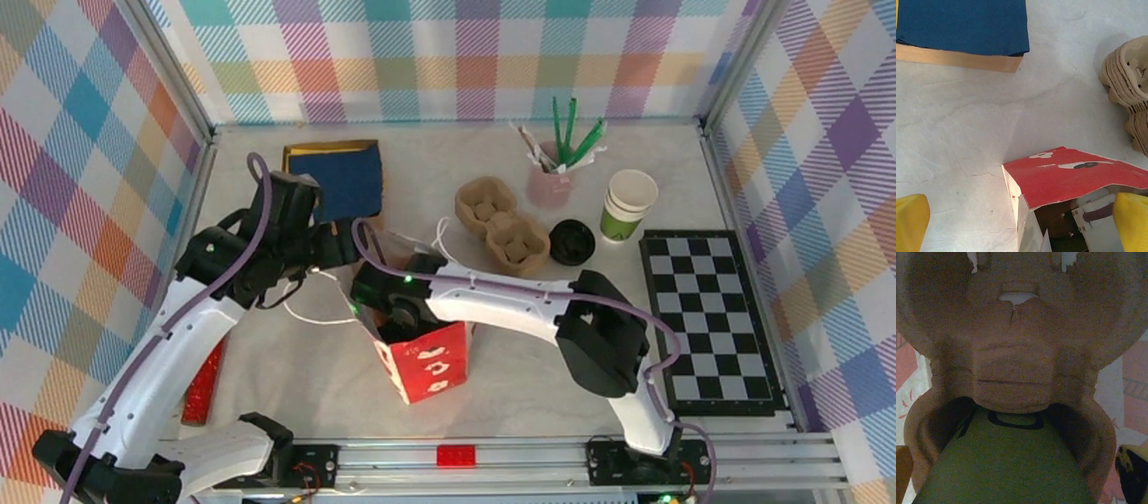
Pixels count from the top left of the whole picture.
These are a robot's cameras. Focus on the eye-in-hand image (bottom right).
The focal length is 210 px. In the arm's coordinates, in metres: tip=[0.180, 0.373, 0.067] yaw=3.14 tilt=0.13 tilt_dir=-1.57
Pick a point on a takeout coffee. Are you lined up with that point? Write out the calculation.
Takeout coffee: at (1007, 467)
Going straight down, the gripper lands at: (1012, 404)
Error right in the picture ≈ -0.002 m
Error up in the picture ≈ 0.017 m (measured in the arm's xy plane; from this camera angle, the point appears below the landing spot)
Picture right, in the arm's axes = (cos(yaw), sin(yaw)) = (cos(3.14), sin(3.14)) = (-1.000, 0.002)
Picture up, in the arm's axes = (-sin(yaw), cos(yaw)) = (-0.002, -1.000)
Move = error right × picture right + error up × picture up = -0.002 × (-1.000, 0.002) + 0.017 × (-0.002, -1.000) = (0.002, -0.017) m
Goal = tip + move = (0.180, 0.373) + (0.002, -0.017) = (0.182, 0.356) m
Length of the move = √(0.002² + (-0.017)²) = 0.017 m
Lined up (within 0.02 m)? 0.017 < 0.02, so yes
